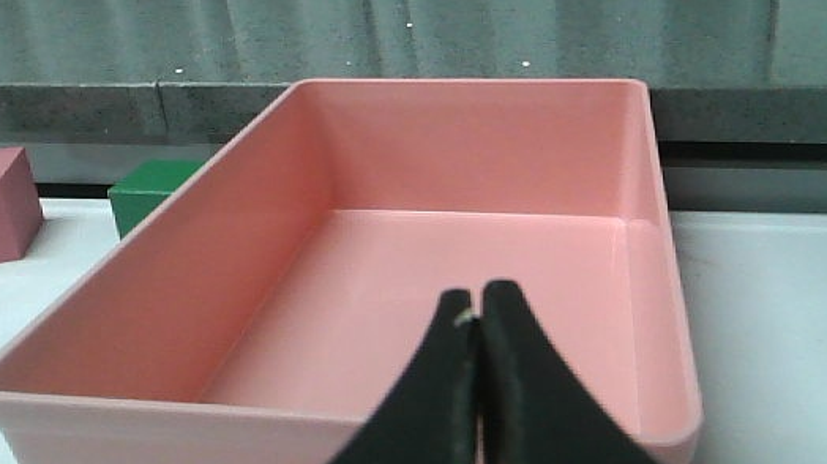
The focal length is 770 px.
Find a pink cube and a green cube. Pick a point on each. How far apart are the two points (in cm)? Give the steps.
Pink cube: pixel (8, 205), depth: about 51.7 cm
Green cube: pixel (155, 180), depth: about 51.8 cm
Offset in the image plane: about 9.8 cm
Depth offset = 51.8 - 51.7 = 0.1 cm
Straight-line distance = sqrt(offset in the image plane^2 + depth offset^2) = sqrt(9.8^2 + 0.1^2) = 9.8 cm
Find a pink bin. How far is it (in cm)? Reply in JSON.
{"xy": [218, 355], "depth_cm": 40.6}
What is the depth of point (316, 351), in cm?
40.9
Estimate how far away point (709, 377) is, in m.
0.380
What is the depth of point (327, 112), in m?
0.529
